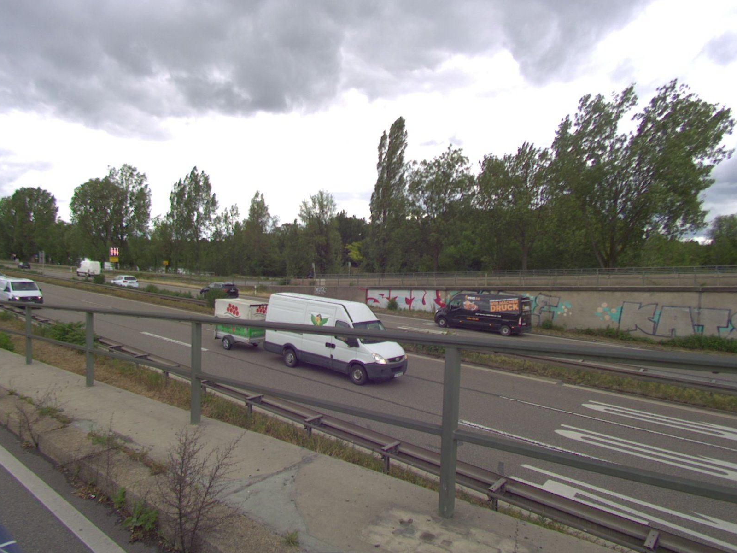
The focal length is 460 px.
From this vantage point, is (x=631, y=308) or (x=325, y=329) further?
(x=631, y=308)

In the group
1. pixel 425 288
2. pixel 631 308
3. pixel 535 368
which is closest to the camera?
pixel 535 368

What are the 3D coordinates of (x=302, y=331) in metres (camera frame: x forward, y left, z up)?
(16.86, 2.46, -1.98)

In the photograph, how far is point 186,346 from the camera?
800 inches

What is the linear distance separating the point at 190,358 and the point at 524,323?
19.4 metres

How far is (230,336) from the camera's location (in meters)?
20.4

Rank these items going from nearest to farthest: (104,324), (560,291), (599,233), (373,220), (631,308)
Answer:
(104,324) → (631,308) → (560,291) → (599,233) → (373,220)

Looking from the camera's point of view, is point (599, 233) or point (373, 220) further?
point (373, 220)

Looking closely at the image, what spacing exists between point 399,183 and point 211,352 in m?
42.1

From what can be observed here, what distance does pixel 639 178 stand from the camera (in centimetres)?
4407

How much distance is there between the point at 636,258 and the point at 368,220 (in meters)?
28.8

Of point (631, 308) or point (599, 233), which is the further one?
point (599, 233)

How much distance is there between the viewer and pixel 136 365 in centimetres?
1617

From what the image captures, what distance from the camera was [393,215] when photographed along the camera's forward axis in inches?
2020

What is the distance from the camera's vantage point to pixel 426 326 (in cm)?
3209

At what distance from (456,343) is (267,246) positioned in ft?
181

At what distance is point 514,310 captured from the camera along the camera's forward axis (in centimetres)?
2868

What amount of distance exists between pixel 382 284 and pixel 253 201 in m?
38.5

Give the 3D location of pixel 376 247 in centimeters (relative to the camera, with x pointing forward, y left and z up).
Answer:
(5108, -73, 315)

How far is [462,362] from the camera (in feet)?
65.2

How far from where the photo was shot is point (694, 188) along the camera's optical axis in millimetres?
37175

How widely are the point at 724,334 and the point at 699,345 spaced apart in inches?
50.4

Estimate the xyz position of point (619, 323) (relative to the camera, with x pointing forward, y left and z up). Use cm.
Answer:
(3025, -1572, -286)
